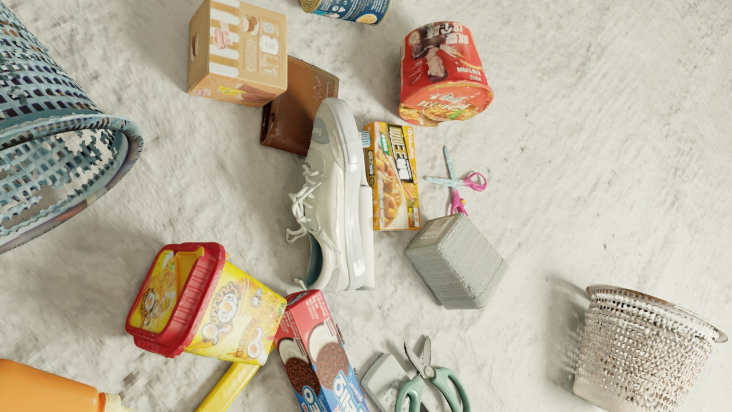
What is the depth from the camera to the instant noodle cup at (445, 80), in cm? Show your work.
Opposite edges: (436, 21), (436, 125)
True size across the line of sight ≈ 15.2 cm
Apparent size = 125 − 21 = 104 px
Focal length ≈ 520 px
Depth = focal length × true size ÷ apparent size = 520 × 15.2 ÷ 104 = 76.0 cm
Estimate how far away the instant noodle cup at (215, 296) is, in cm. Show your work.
Opposite edges: (131, 306), (286, 305)
True size across the line of sight ≈ 16.2 cm
Apparent size = √((286 − 131)² + (306 − 305)²) = 155 px
Depth = focal length × true size ÷ apparent size = 520 × 16.2 ÷ 155 = 54.3 cm
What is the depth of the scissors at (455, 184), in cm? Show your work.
Opposite edges: (443, 150), (487, 184)
True size across the line of sight ≈ 9.0 cm
Apparent size = √((487 − 443)² + (184 − 150)²) = 56 px
Depth = focal length × true size ÷ apparent size = 520 × 9.0 ÷ 56 = 83.6 cm
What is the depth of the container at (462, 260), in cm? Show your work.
Opposite edges: (424, 225), (489, 300)
True size across the line of sight ≈ 14.4 cm
Apparent size = √((489 − 424)² + (300 − 225)²) = 99 px
Depth = focal length × true size ÷ apparent size = 520 × 14.4 ÷ 99 = 75.6 cm
